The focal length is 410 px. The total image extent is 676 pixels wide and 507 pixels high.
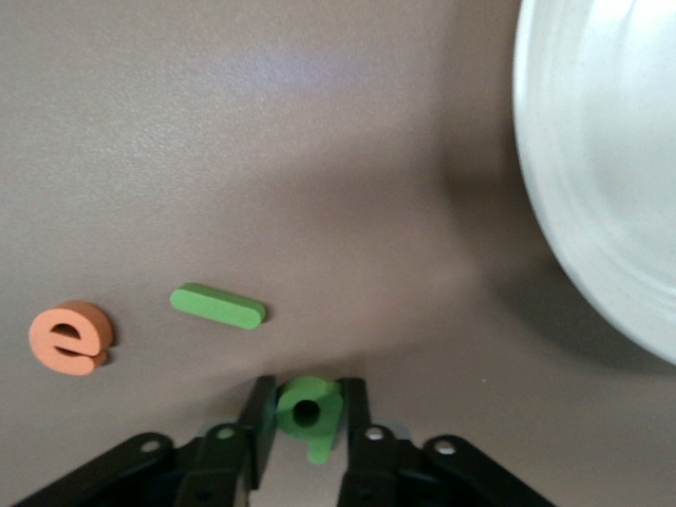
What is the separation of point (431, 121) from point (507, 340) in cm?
8.4

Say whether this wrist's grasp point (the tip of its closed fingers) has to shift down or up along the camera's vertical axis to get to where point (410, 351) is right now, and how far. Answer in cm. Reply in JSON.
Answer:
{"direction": "up", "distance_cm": 2.4}

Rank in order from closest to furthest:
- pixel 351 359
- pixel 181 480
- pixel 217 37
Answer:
pixel 181 480 → pixel 217 37 → pixel 351 359

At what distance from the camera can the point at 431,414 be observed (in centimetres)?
16.0

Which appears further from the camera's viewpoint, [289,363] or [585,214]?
[289,363]

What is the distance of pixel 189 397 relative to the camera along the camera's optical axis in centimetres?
15.8

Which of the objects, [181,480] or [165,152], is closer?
[181,480]

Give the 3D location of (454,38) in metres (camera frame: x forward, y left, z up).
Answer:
(0.127, -0.036, 0.068)

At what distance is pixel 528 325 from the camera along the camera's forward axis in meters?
0.150

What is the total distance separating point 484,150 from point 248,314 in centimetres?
9.7

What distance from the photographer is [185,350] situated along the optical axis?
15.4 centimetres

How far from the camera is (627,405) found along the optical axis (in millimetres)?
158

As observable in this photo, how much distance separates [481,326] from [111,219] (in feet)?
0.453

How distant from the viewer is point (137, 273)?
0.480 feet

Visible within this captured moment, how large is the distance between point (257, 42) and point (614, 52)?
0.111m

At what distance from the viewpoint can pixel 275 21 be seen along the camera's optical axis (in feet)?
0.417

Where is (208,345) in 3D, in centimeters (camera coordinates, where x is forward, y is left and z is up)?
(15.3, 5.0, -3.4)

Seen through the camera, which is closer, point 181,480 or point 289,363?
point 181,480

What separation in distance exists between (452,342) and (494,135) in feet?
0.246

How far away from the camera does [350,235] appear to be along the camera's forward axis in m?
0.143

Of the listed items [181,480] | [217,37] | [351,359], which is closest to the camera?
[181,480]

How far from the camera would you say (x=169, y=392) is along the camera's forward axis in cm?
15.8

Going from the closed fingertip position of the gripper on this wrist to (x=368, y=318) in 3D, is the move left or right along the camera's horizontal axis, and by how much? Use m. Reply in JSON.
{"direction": "right", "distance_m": 0.021}

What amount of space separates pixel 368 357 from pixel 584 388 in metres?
0.085

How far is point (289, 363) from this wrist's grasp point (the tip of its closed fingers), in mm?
22

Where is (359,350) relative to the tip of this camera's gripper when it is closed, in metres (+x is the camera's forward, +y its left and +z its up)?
(-0.010, -0.018, 0.024)

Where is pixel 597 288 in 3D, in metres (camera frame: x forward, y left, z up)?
(0.121, -0.076, -0.010)
